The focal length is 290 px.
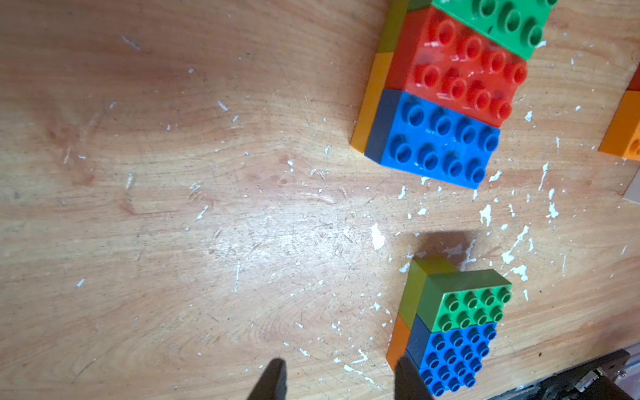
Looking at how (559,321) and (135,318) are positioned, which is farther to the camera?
(559,321)

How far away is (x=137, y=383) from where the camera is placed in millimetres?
183

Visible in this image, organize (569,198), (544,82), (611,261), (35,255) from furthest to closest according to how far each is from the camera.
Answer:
(611,261), (569,198), (544,82), (35,255)

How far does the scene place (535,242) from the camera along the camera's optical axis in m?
0.253

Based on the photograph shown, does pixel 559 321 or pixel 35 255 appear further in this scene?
pixel 559 321

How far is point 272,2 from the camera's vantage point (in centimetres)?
13.4

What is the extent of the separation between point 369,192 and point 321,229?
3.8 centimetres

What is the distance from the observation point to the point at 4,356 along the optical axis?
155mm

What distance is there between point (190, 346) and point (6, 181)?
0.118 m

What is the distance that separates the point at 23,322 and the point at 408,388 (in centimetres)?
18.7

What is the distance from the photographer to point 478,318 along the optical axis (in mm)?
197

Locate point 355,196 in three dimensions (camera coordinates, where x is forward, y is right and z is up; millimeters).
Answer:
(181, 23, 2)

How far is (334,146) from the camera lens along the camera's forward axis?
6.53 inches

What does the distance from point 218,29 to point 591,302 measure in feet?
1.532

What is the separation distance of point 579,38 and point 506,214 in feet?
0.407

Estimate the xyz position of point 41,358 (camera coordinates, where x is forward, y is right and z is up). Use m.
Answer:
(0.160, -0.146, -0.079)

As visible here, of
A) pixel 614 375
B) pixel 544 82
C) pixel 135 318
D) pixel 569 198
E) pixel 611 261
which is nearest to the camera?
pixel 135 318

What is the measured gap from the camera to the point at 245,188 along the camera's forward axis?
6.29 inches

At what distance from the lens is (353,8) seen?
0.473 feet

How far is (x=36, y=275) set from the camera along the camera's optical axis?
0.146 m

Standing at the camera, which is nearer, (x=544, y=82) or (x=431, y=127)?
(x=431, y=127)

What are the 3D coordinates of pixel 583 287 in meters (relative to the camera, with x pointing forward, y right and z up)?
(0.312, 0.307, -0.096)

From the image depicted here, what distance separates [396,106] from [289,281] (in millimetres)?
121
